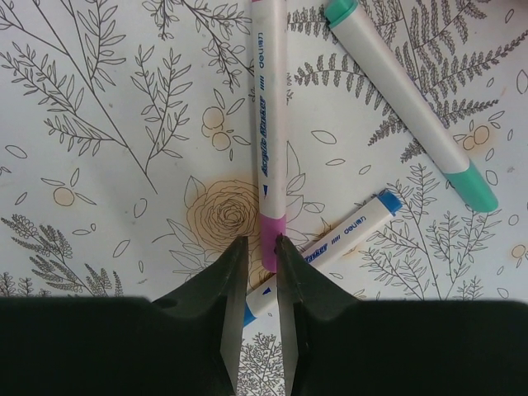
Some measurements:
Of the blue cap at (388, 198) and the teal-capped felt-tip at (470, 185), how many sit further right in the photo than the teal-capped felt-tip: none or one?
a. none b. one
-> a
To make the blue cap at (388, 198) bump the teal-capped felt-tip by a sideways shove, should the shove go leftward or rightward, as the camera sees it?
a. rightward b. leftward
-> a
